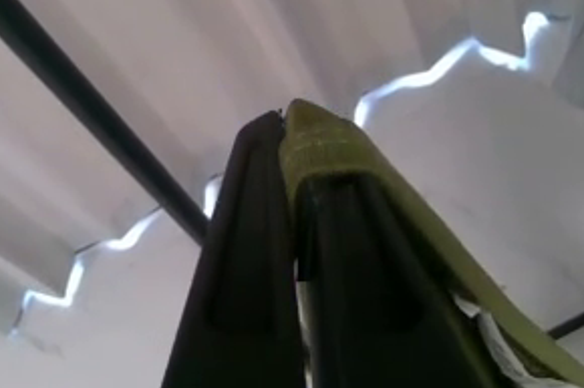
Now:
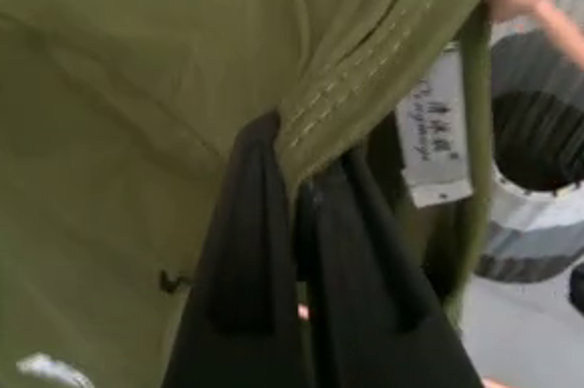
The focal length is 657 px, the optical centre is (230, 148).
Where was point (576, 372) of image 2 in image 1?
out of view
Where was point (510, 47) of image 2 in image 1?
out of view
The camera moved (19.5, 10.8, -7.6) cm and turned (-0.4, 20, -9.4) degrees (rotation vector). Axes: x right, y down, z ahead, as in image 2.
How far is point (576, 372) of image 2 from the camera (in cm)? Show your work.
Match in image 1: out of view, so can't triangulate
Depth by eye ≈ 112.2 cm
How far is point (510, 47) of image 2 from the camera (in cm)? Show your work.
Match in image 1: out of view, so can't triangulate
Depth by eye ≈ 118.5 cm
